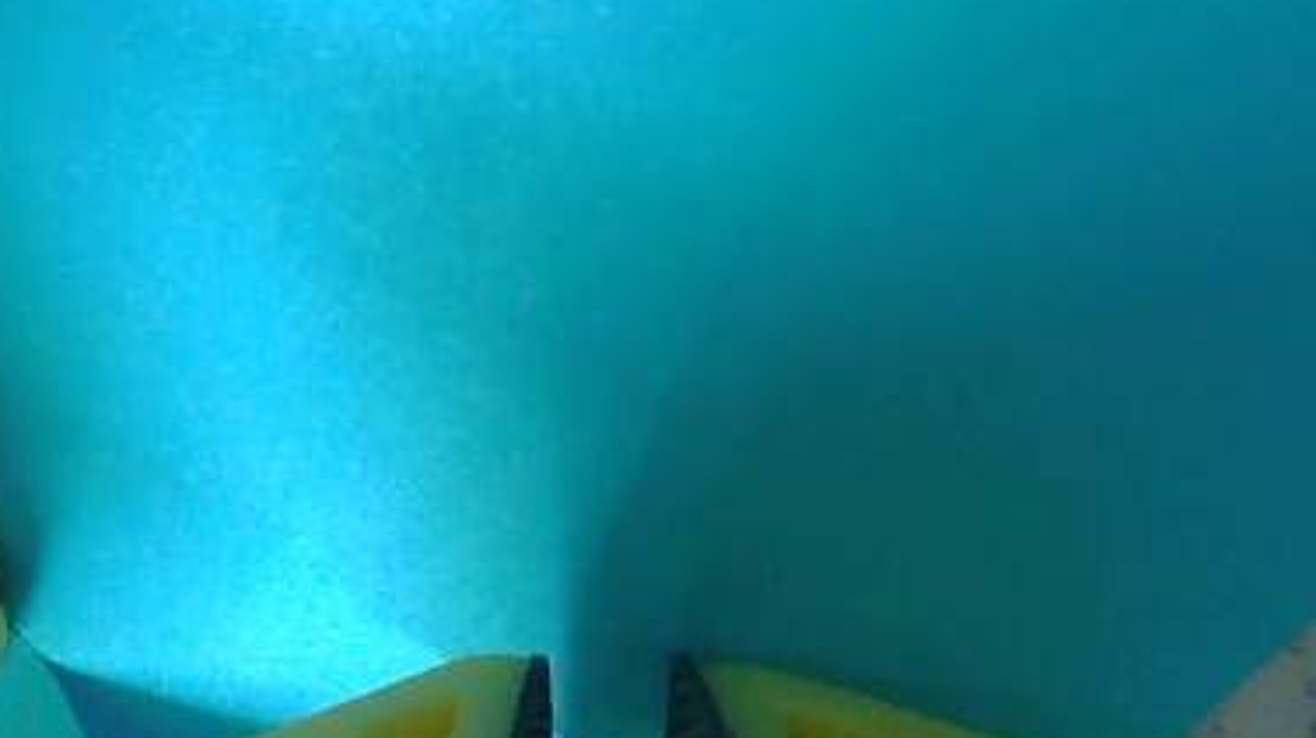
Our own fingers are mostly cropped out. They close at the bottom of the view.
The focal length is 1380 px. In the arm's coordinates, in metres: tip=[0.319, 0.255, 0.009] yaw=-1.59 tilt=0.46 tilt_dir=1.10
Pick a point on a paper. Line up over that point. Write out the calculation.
Paper: at (624, 166)
Spot straight below the gripper: (620, 717)
Offset right in the picture ≈ 0.002 m
Offset up in the picture ≈ 0.039 m
Picture right, in the arm's axes = (cos(yaw), sin(yaw)) = (cos(-1.59), sin(-1.59)) = (-0.019, -1.000)
Picture up, in the arm's axes = (-sin(yaw), cos(yaw)) = (1.000, -0.019)
Move = offset right × picture right + offset up × picture up = 0.002 × (-0.019, -1.000) + 0.039 × (1.000, -0.019) = (0.039, -0.003) m
New position = tip + move = (0.319, 0.255) + (0.039, -0.003) = (0.358, 0.252) m
Length of the move = √(0.039² + (-0.003)²) = 0.039 m
Lined up before the move (within 0.02 m)? 0.039 ≥ 0.02, so no
